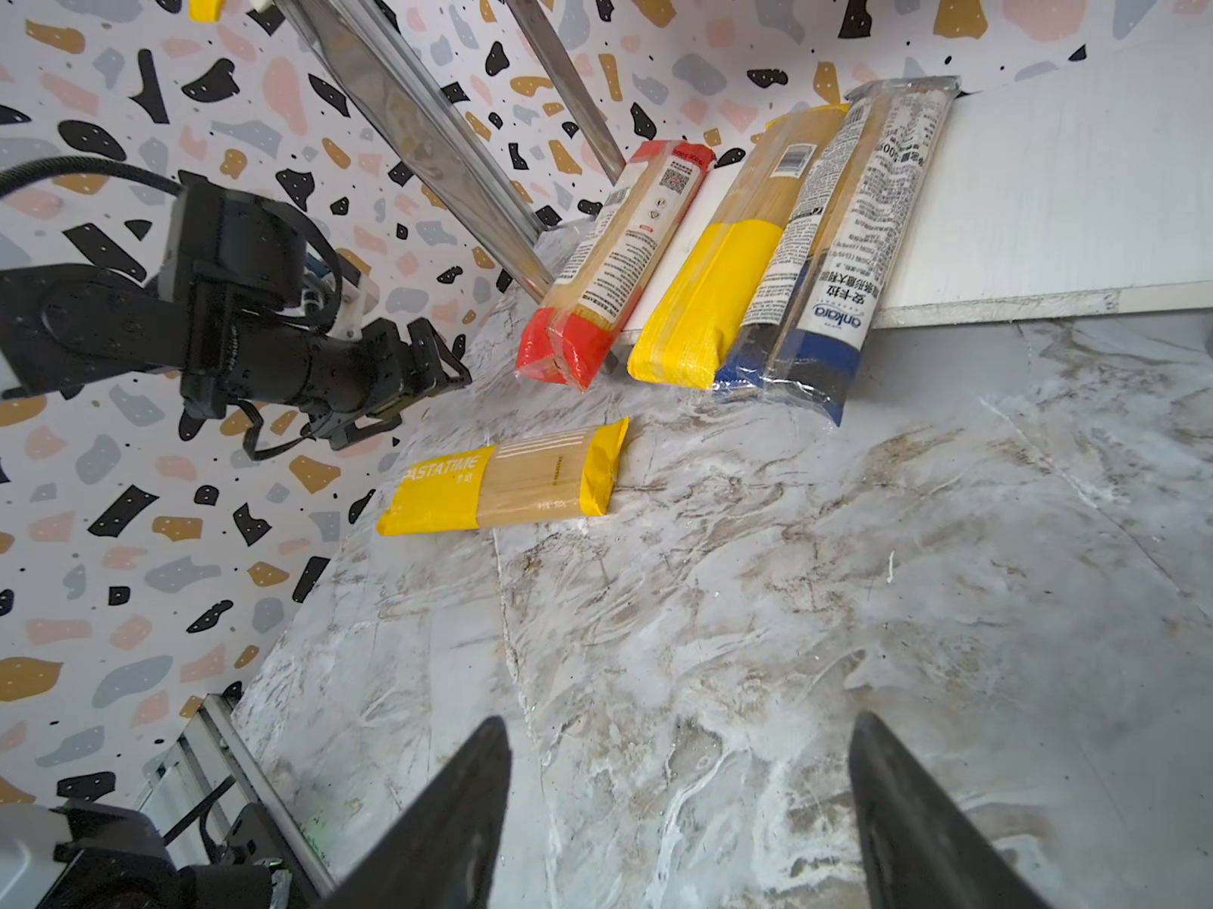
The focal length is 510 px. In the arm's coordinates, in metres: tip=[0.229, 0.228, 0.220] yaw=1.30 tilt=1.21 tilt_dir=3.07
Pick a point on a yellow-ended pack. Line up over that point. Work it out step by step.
Yellow-ended pack: at (693, 326)
Going straight down, the gripper lands at: (891, 834)
Gap right in the picture ≈ -0.041 m
Gap up in the picture ≈ 0.260 m
Picture right, in the arm's axes = (cos(yaw), sin(yaw)) = (cos(1.30), sin(1.30)) = (0.267, 0.964)
Picture up, in the arm's axes = (-sin(yaw), cos(yaw)) = (-0.964, 0.267)
Move = gap right * picture right + gap up * picture up = -0.041 * (0.267, 0.964) + 0.260 * (-0.964, 0.267) = (-0.262, 0.030) m
Goal = tip + move = (0.229, 0.228) + (-0.262, 0.030) = (-0.033, 0.258) m
Length of the move = sqrt((-0.262)^2 + 0.030^2) = 0.264 m
Lined up to begin with (within 0.02 m)? 0.264 >= 0.02, so no
